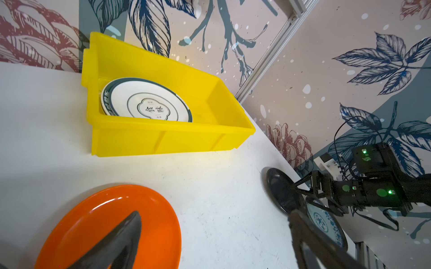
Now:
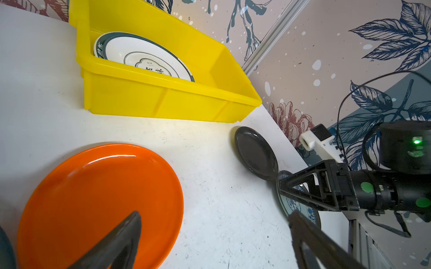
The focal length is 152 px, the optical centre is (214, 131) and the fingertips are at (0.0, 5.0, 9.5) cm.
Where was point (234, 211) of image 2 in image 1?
[232, 243]
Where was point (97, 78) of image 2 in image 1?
[104, 130]
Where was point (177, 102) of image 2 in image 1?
[176, 139]
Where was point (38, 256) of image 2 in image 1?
out of view
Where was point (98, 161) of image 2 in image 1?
[102, 205]
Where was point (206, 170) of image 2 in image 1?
[203, 202]
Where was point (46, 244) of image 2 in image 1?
out of view
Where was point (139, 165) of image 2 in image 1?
[139, 205]
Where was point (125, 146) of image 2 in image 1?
[126, 187]
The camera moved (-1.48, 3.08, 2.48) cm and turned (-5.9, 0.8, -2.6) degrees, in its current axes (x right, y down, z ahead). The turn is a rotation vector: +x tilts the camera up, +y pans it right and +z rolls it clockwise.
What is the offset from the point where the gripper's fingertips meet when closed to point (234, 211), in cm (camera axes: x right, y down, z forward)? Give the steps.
In image 1: (232, 243)
Lens distortion: small, but non-square pixels can throw off triangulation
Estimated depth ≈ 27.6 cm
Right of the camera ≈ 3.6 cm
Down from the camera ≈ 13.7 cm
Offset = (right, down, depth) - fingertips = (3.6, 13.7, 27.6) - (0.0, 5.0, 9.5) = (3.6, 8.7, 18.1) cm
Between the fingers? no
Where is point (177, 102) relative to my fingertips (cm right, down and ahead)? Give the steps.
In image 1: (176, 139)
Lens distortion: small, but non-square pixels can throw off triangulation
Estimated depth ≈ 27.4 cm
Right of the camera ≈ -6.6 cm
Down from the camera ≈ -5.0 cm
Offset = (right, down, depth) - fingertips = (-6.6, -5.0, 27.4) - (0.0, 5.0, 9.5) = (-6.6, -10.0, 17.9) cm
Between the fingers? no
